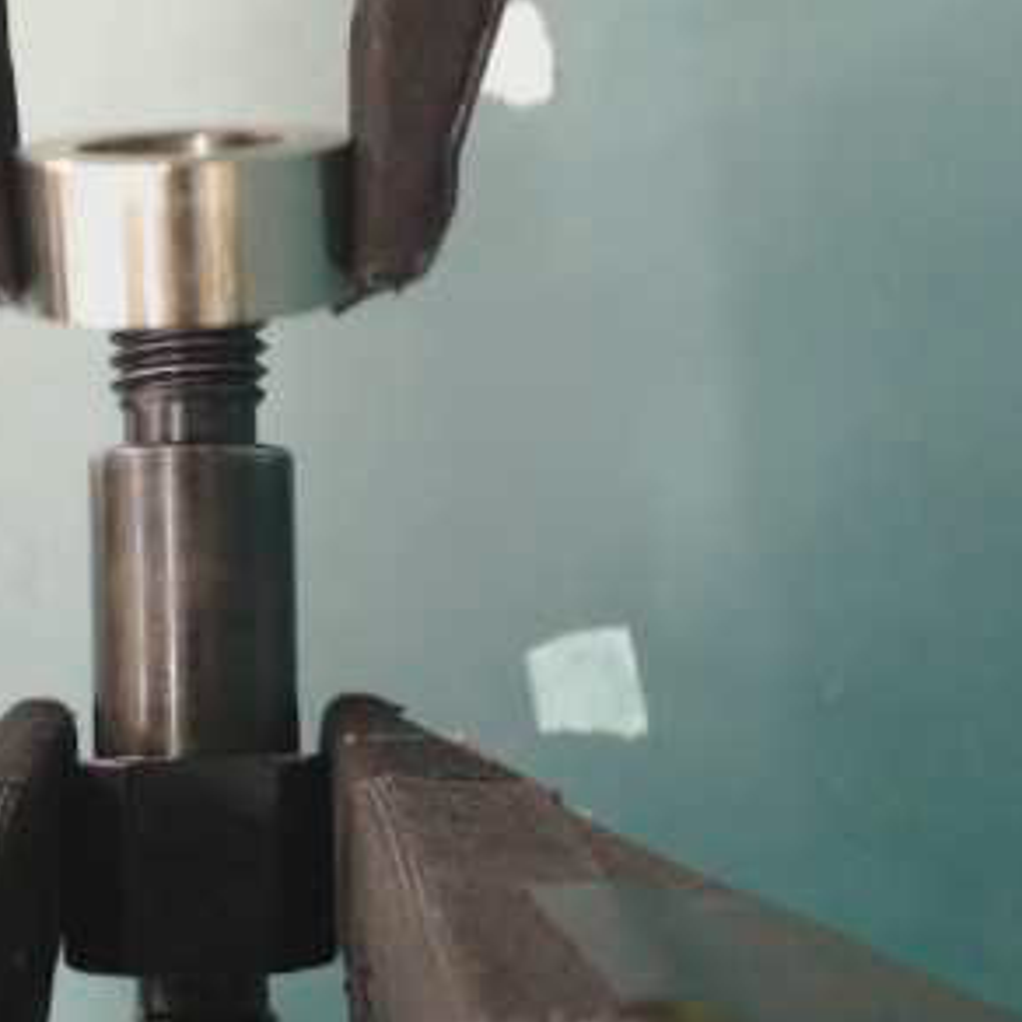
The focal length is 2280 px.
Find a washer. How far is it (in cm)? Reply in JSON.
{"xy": [180, 225], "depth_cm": 15.0}
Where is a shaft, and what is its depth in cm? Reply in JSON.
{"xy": [194, 575], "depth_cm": 15.6}
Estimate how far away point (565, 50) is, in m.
0.29
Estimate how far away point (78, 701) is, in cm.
25.6
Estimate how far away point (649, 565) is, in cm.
25.6
